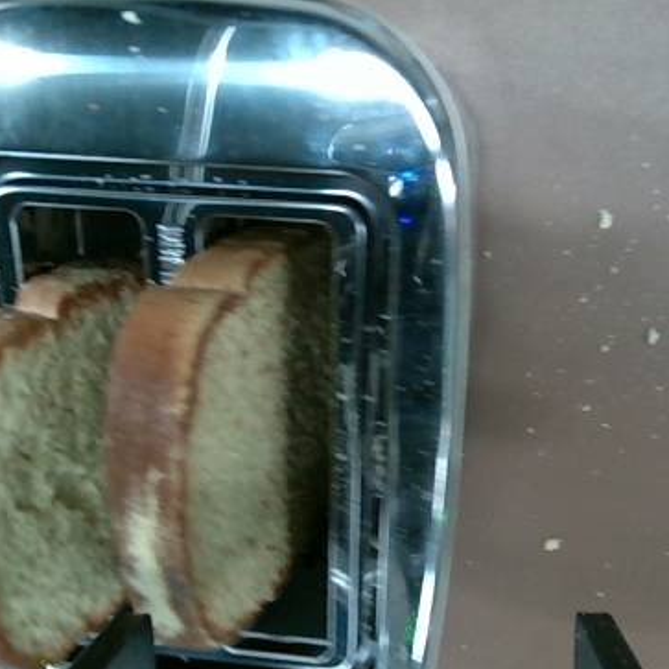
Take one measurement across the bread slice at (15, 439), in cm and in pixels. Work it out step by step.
Physical span ≈ 9.8 cm
Endpoints: (4, 663), (24, 286)
Apparent span = √((24 − 4)² + (663 − 286)²) = 378 px
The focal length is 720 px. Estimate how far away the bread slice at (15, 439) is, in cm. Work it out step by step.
Depth = focal length × physical span / apparent span = 720 × 9.8 / 378 = 18.7 cm
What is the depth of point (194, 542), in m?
0.16
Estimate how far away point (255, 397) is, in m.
0.19
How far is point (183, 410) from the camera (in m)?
0.15
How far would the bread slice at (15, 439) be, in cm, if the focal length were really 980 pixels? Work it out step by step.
Depth = focal length × physical span / apparent span = 980 × 9.8 / 378 = 25.4 cm
